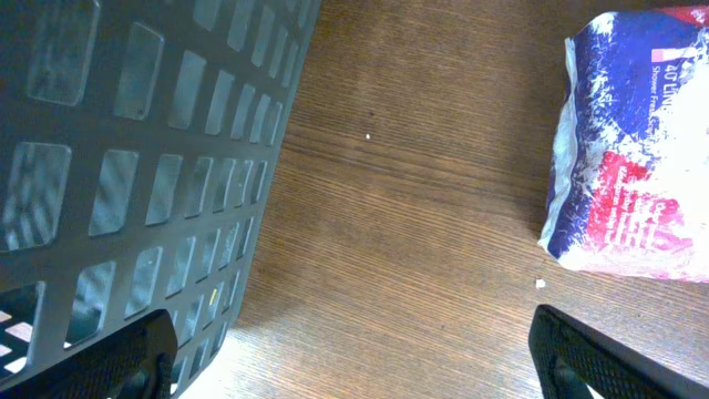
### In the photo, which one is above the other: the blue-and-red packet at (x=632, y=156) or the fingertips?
The blue-and-red packet at (x=632, y=156) appears above the fingertips in the photo.

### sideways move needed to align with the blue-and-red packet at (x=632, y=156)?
13.4 cm right, approximately.

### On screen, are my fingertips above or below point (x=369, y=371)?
The fingertips appear above point (x=369, y=371) in the image.

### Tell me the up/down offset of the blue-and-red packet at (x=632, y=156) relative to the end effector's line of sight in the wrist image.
Roughly 1.5 cm up.

